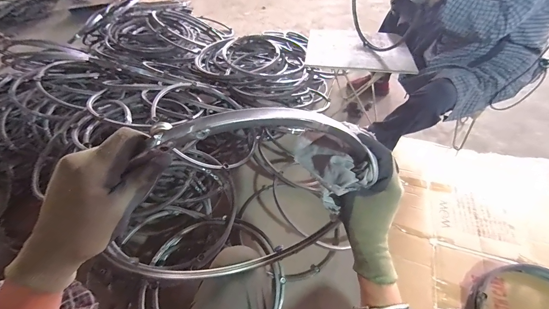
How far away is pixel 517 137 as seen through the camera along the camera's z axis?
1668mm

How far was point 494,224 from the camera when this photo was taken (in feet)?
3.311

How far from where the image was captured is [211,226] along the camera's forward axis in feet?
3.298

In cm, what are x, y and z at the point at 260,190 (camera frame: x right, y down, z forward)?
(-6.3, 16.0, 113.9)

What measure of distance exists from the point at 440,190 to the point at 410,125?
34.1cm

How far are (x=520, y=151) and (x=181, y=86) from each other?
2053 millimetres

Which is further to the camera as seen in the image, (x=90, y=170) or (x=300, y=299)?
(x=300, y=299)

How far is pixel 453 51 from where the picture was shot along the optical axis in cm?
105.9

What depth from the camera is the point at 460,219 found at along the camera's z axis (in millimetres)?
1028

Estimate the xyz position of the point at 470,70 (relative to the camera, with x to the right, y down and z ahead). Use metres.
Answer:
(0.719, -0.308, 0.938)

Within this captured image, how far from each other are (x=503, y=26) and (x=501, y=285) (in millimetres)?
832

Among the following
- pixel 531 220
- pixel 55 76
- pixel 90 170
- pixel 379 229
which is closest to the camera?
pixel 90 170

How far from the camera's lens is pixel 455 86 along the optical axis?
0.881 metres

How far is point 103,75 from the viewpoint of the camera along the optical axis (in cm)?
134.8

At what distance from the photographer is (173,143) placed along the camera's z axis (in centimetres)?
22.7

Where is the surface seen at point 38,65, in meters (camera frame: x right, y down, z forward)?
(-1.110, -0.420, 1.202)

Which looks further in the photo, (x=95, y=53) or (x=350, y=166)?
(x=95, y=53)

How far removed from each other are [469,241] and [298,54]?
1238 mm

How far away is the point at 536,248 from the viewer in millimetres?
996

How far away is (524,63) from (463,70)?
24.2 centimetres

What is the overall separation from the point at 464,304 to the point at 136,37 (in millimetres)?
1944

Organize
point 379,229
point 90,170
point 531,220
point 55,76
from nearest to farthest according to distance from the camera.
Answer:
point 90,170 < point 379,229 < point 531,220 < point 55,76

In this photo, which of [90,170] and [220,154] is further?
[220,154]
